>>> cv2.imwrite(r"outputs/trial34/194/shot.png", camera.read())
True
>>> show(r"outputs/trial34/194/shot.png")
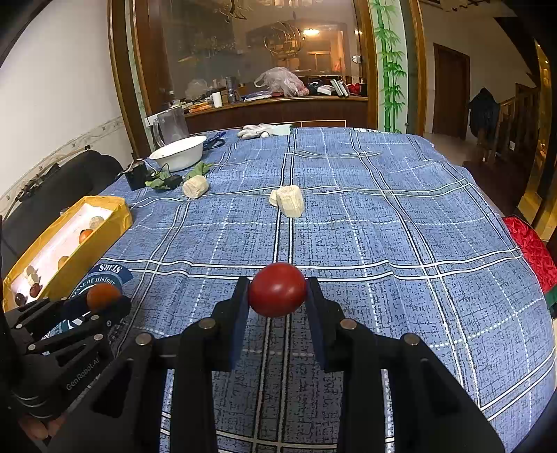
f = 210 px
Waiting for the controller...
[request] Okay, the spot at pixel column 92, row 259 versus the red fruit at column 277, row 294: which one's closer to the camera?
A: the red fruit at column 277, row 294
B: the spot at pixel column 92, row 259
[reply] A
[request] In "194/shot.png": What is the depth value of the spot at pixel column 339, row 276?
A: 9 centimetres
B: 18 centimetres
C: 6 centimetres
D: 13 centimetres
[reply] B
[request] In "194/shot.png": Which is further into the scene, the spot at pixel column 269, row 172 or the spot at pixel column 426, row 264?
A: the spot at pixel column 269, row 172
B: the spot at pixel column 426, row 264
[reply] A
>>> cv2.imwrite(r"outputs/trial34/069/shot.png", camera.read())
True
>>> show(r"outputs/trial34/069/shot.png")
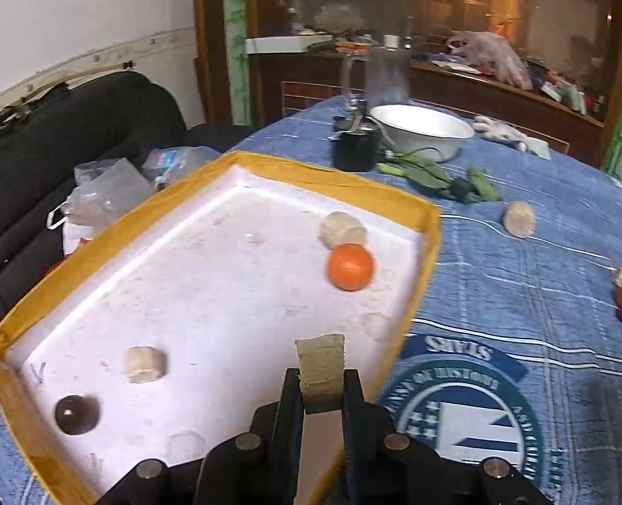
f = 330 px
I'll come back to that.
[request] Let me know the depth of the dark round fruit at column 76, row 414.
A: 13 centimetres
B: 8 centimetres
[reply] A
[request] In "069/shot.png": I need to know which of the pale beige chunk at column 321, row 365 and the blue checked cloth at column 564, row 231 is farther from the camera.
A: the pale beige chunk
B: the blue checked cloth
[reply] B
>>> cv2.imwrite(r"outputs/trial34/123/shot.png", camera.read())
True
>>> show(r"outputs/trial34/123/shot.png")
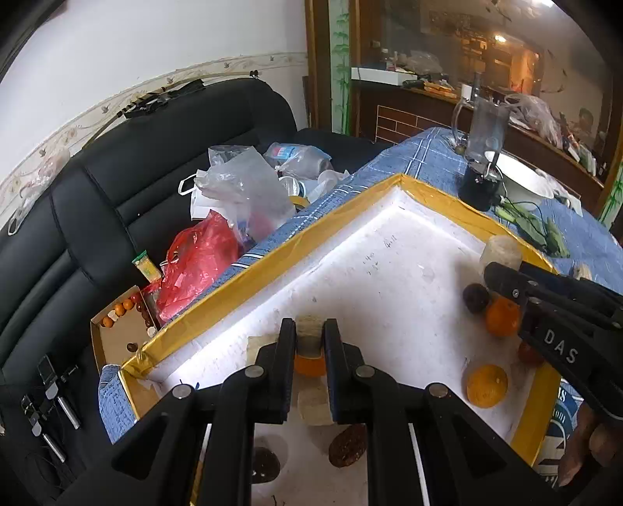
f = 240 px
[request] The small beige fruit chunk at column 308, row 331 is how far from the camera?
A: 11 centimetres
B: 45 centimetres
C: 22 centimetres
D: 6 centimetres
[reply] A
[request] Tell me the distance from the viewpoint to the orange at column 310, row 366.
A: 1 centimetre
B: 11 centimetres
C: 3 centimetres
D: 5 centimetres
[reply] B
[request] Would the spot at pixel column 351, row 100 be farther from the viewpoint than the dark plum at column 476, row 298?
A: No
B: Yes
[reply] B
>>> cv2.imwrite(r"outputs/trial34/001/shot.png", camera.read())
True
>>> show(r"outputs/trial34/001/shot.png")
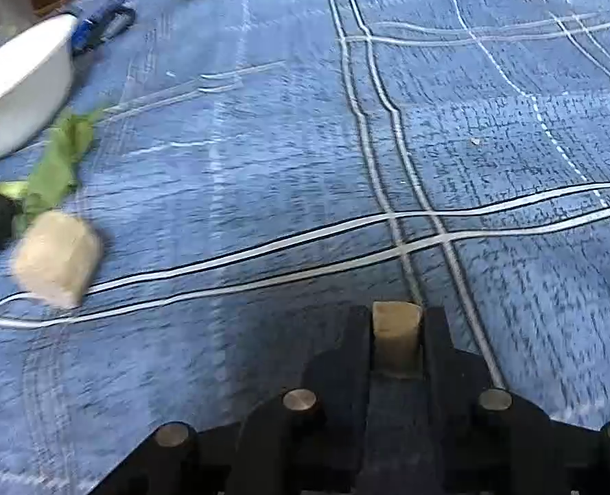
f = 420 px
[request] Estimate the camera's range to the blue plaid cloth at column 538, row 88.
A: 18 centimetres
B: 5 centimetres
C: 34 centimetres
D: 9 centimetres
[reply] A
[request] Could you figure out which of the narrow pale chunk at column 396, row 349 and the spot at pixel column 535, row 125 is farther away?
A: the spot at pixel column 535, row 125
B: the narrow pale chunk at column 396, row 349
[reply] A
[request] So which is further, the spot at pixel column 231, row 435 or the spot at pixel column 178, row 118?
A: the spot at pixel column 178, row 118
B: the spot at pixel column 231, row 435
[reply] A
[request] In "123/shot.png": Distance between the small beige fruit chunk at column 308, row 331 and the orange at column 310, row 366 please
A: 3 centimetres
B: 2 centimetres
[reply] B
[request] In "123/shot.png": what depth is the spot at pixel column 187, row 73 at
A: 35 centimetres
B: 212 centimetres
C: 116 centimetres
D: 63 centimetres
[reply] D
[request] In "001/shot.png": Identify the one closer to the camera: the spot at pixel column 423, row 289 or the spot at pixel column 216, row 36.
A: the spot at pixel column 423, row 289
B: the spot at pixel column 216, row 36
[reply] A
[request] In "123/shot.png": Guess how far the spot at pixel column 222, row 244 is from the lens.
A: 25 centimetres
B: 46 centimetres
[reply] B
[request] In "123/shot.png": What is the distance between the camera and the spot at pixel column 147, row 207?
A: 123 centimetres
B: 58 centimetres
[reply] B
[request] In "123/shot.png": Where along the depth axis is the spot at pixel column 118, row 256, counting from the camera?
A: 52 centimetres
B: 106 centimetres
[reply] A
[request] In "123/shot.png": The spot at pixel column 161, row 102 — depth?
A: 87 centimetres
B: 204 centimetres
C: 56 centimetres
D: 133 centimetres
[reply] C
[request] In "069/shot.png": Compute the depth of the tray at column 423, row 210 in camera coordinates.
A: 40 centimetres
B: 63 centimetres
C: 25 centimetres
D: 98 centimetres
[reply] C
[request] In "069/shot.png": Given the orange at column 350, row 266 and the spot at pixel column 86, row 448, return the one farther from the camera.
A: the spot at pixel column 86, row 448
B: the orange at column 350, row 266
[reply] B
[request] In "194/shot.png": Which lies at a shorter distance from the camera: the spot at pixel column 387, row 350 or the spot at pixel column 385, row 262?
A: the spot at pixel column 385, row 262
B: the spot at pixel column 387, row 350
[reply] B
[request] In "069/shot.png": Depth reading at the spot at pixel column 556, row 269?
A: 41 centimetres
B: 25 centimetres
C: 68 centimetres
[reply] B
